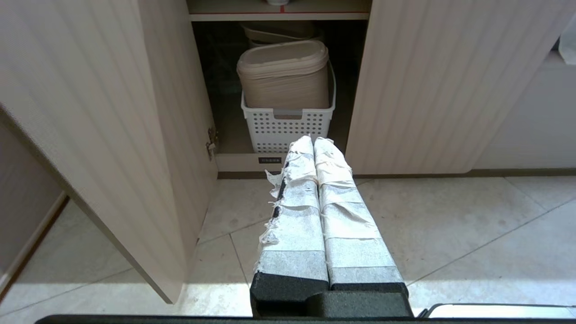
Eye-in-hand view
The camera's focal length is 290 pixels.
Determine the distance from point (246, 117) to point (450, 240). Measure in millimetres. A rough figure will do. Leave out the unit. -> 667
Guess how far point (443, 165) is from the lens. Measure in millimetres. A rough figure will do. Leave out the unit. -> 904
How far back from the lens is point (246, 117)? Measure in millimetres. A rough figure will do. Leave out the unit. -> 821
